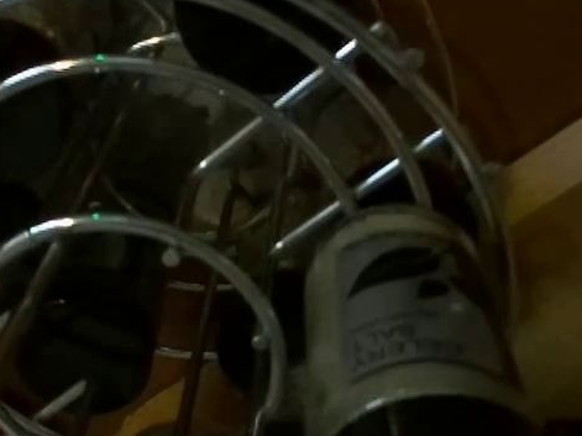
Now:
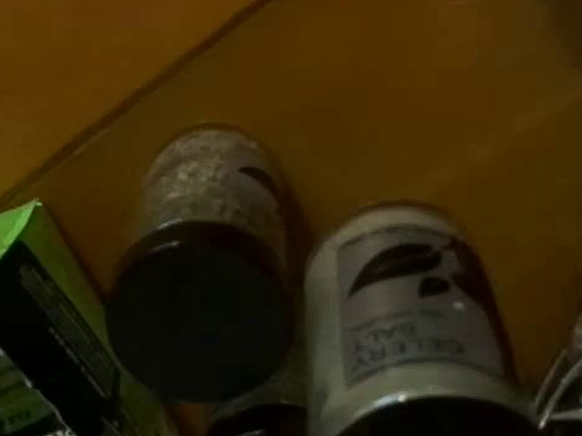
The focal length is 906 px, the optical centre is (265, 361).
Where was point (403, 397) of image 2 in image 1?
moved
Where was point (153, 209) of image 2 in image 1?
out of view
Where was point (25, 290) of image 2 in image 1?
out of view
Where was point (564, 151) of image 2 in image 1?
out of view
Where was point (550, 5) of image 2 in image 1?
out of view
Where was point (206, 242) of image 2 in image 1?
out of view
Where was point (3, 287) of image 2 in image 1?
out of view
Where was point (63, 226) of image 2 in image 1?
out of view
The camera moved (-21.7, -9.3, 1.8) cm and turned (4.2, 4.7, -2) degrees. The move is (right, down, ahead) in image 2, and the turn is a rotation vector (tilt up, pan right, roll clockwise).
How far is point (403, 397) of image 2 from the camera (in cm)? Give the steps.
Match in image 1: it moved, so can't triangulate
Estimated depth ≈ 15.2 cm
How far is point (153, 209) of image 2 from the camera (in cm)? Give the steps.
Match in image 1: out of view, so can't triangulate
Estimated depth ≈ 23.1 cm
